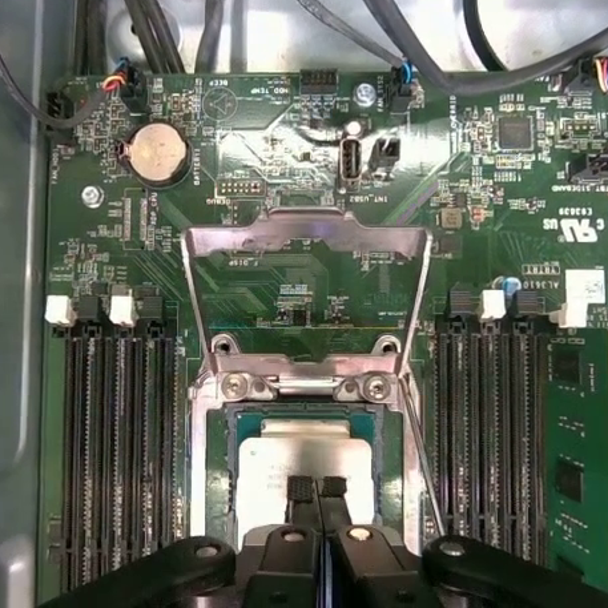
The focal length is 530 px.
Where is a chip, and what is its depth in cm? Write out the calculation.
Position in the image: (512, 128)
Opposite edges: (498, 133), (531, 133)
Span in pixels = 531 - 498 = 33 px
Actual span ≈ 1.1 cm
Depth = focal length · actual span / span in pixels = 530 · 1.1 / 33 = 17.7 cm
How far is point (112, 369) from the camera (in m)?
0.18
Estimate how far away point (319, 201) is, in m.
0.18
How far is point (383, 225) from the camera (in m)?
0.18
